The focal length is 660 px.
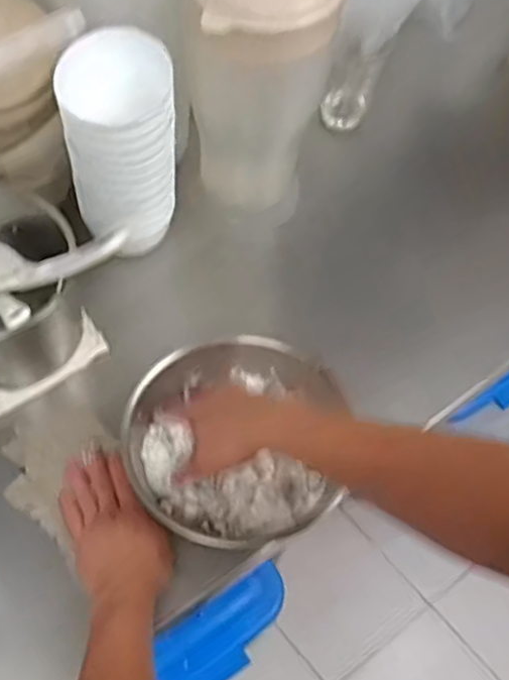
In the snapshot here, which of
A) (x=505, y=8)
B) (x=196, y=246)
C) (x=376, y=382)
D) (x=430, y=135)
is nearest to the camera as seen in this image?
(x=196, y=246)

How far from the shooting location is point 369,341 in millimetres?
1544

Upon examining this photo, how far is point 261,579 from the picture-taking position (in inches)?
34.29

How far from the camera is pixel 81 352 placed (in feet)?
2.308

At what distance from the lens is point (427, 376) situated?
151.1 centimetres

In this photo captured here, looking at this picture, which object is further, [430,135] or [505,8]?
[430,135]

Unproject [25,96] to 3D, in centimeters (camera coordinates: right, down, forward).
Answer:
(-21.8, -21.9, 66.4)

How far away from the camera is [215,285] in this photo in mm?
888

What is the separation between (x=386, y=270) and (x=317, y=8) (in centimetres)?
85.6

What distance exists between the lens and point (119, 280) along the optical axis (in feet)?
2.766

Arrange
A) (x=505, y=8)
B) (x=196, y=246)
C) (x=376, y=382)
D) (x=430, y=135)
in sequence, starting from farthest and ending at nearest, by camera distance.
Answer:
(x=376, y=382) → (x=430, y=135) → (x=505, y=8) → (x=196, y=246)

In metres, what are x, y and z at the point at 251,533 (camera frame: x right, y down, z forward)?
(-0.003, 0.177, 0.582)

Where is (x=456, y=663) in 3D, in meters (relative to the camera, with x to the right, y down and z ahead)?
(0.420, 0.675, 1.320)

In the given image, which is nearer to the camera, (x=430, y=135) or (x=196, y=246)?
(x=196, y=246)

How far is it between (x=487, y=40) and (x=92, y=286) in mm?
755

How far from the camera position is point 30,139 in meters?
0.681

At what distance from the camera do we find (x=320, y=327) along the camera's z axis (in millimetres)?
1566

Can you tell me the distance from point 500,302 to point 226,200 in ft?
2.458

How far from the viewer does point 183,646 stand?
2.671 feet

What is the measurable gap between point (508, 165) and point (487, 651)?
37.82 inches

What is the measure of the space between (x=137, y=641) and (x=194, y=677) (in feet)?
1.318

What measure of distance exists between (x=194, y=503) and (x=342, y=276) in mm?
997
